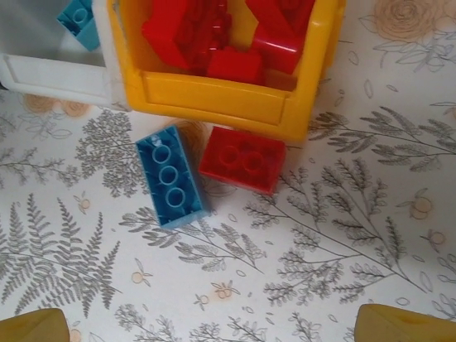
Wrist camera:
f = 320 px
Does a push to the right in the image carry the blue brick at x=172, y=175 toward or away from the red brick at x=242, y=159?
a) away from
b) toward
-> b
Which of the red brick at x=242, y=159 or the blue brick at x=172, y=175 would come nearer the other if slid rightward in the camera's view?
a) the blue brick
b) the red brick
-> a
